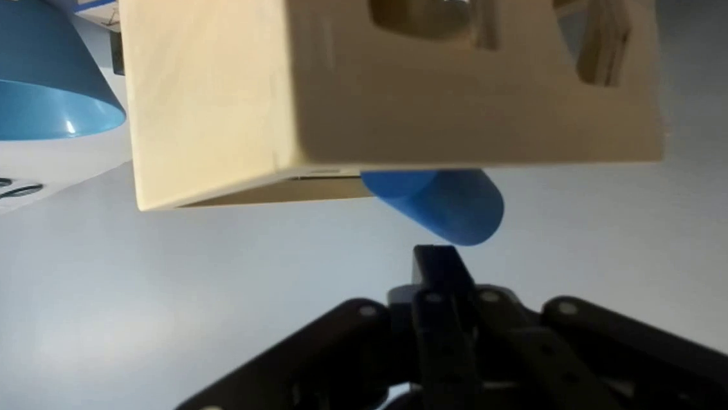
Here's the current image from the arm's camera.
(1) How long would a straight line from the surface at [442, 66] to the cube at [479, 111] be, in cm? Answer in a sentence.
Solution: My estimate is 1.4 centimeters.
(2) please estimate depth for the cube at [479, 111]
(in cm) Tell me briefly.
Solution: Roughly 10.6 centimeters.
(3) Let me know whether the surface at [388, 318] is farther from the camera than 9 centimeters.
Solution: Yep
